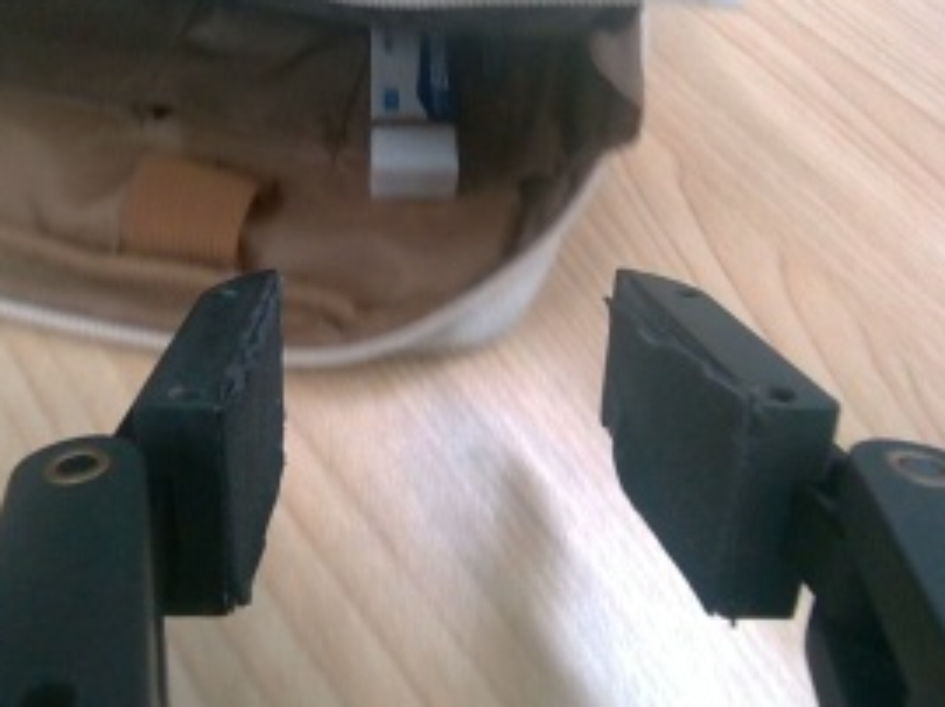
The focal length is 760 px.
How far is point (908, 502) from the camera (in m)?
0.06
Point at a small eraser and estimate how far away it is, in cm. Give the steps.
Position in the image: (414, 152)
Opposite edges: (372, 162), (456, 162)
Apparent size = 456 - 372 = 84 px
Actual size ≈ 1.6 cm
Depth = focal length · actual size / apparent size = 760 · 1.6 / 84 = 14.5 cm
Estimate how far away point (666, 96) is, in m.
0.18
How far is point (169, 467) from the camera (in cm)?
6.9
